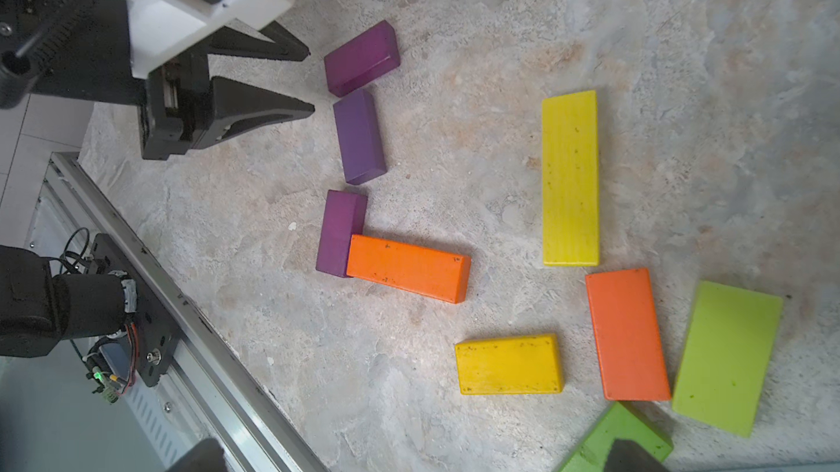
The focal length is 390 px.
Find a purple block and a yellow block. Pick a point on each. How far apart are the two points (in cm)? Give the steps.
Purple block: at (368, 57), depth ≈ 29.6 cm
Yellow block: at (503, 366), depth ≈ 23.0 cm
Offset in the image plane ≈ 21.6 cm
Depth offset = 29.6 - 23.0 = 6.6 cm
Straight-line distance = √(offset in the image plane² + depth offset²) = √(21.6² + 6.6²) = 22.6 cm
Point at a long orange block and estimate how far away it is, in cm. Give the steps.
Pixel: (417, 269)
Opposite edges: (404, 289), (412, 245)
Size in pixels = √((412 - 404)² + (289 - 245)²) = 45 px
Real size ≈ 2.9 cm
Depth = focal length × real size / size in pixels = 390 × 2.9 / 45 = 25.1 cm
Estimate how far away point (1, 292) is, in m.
0.350
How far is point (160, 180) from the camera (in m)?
0.451
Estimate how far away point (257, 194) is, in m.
0.367
